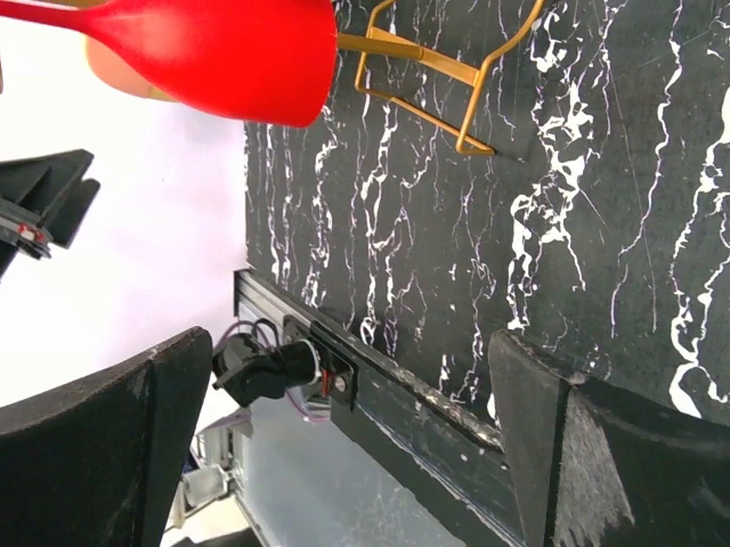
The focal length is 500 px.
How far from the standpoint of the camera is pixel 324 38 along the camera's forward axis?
26.8 centimetres

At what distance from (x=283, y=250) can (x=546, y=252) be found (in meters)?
0.467

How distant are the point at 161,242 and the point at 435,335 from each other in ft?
1.780

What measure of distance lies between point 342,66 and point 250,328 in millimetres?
513

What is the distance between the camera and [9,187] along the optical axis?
410mm

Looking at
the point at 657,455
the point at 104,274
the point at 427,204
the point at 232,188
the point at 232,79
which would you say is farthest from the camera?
the point at 232,188

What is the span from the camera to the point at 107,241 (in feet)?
2.590

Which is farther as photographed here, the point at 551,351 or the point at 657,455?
the point at 551,351

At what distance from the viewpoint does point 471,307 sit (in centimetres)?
45.7

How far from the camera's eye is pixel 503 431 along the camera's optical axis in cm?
13.1

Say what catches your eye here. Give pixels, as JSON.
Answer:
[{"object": "red glass", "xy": [197, 51]}]

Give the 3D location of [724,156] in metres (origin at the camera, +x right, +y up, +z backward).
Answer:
(0.207, 0.067, -0.278)

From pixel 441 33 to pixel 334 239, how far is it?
283 millimetres

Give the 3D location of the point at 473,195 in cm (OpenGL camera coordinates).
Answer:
(9.6, 6.9, -43.6)

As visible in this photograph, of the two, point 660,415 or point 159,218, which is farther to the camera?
point 159,218

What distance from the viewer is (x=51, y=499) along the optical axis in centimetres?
7.4

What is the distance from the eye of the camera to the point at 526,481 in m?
0.113

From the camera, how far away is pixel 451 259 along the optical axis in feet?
1.541
